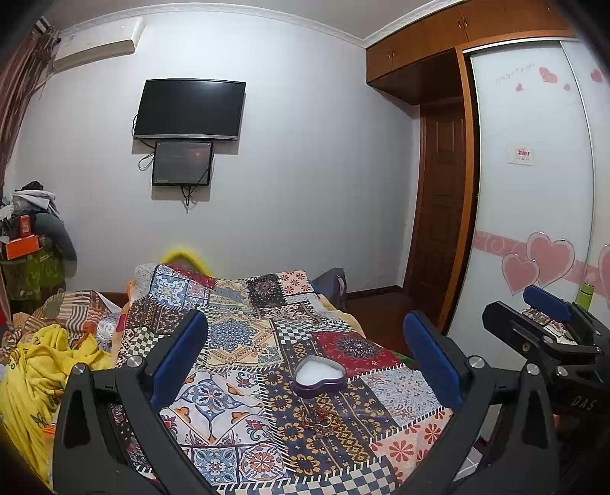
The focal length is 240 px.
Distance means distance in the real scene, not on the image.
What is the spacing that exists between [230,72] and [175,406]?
1.854m

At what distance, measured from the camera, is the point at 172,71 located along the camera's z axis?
3.649ft

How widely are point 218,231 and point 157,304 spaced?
0.970 metres

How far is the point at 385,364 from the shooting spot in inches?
17.90

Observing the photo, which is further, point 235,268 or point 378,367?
point 235,268

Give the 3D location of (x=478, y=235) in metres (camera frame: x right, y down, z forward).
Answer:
(0.940, -0.057, 1.028)

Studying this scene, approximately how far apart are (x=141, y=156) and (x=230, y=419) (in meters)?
1.605

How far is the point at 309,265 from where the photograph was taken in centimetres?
190.2

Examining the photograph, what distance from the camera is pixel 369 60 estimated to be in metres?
1.632

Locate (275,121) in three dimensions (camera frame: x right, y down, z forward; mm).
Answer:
(-221, -900, 1519)

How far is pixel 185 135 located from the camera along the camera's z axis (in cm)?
124.3

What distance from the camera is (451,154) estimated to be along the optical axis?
5.582 ft

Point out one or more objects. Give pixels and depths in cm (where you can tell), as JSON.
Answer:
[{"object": "patchwork bedspread", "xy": [244, 343], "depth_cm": 50.9}, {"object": "TV", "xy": [190, 110], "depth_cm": 120.7}, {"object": "purple heart-shaped box", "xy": [319, 377], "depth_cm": 40.3}, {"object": "wardrobe door", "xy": [534, 190]}]

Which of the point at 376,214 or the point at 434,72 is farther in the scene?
the point at 376,214

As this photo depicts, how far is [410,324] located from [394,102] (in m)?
2.450

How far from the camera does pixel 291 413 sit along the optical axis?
32.2 centimetres

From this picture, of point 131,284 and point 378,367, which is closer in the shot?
point 378,367

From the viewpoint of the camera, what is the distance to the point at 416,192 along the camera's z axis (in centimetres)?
214.1
